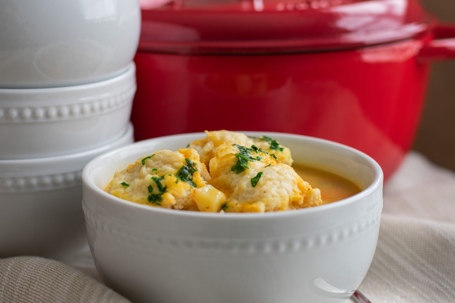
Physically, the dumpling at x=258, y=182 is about 5.3 cm in length.
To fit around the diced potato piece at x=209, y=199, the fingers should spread 1.3 cm.
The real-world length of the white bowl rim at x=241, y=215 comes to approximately 12.5 cm.
